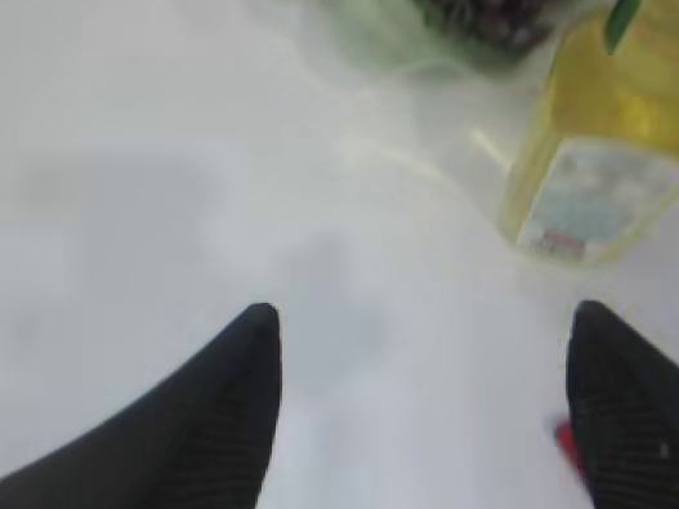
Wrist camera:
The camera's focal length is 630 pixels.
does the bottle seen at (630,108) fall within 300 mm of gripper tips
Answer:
Yes.
